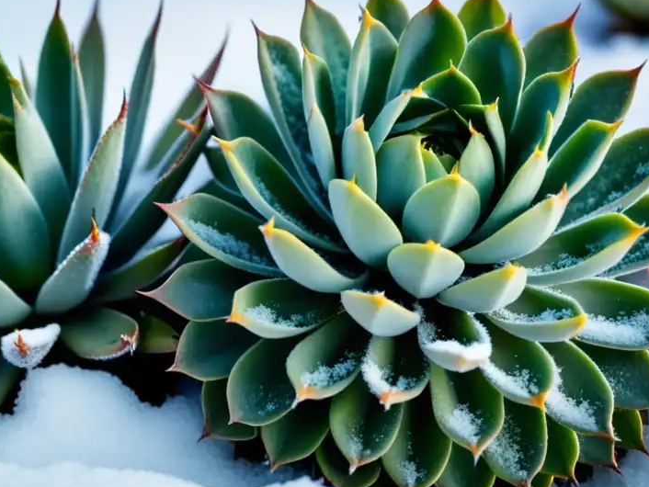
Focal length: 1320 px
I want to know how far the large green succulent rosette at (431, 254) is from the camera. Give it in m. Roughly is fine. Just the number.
0.41
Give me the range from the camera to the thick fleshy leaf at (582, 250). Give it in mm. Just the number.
435
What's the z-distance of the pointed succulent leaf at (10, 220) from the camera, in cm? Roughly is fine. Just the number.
47
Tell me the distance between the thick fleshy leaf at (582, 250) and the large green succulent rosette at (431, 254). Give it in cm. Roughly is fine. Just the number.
6
